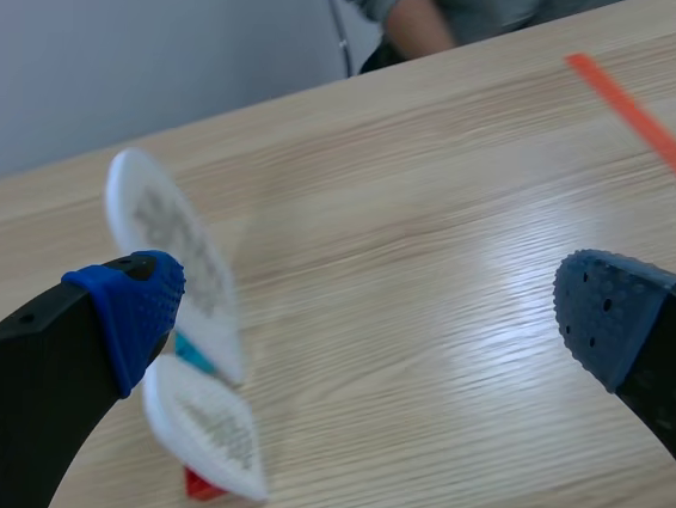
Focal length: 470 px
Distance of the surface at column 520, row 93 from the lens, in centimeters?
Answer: About 41.0 centimeters.
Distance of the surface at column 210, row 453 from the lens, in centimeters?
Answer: About 20.7 centimeters.
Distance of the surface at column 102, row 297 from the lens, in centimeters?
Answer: About 8.4 centimeters.
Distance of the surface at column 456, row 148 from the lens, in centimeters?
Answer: About 38.7 centimeters.
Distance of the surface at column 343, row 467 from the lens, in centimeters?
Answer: About 26.3 centimeters.
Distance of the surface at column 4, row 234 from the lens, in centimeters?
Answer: About 43.3 centimeters.
